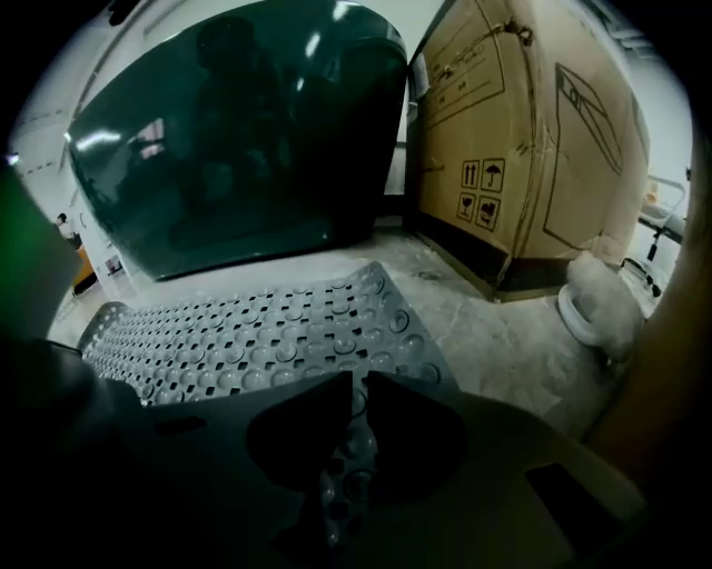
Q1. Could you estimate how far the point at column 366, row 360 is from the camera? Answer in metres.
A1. The depth is 0.134 metres.

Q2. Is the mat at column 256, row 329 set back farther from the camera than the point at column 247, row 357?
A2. Yes

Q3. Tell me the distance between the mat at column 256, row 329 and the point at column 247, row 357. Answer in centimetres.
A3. About 3.6 centimetres apart.

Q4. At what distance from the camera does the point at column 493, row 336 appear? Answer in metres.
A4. It's roughly 0.152 metres from the lens.

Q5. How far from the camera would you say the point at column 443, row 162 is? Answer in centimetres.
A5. The point at column 443, row 162 sits about 25.7 centimetres away.

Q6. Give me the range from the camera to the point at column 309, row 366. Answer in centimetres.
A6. Depth: 13.8 centimetres.

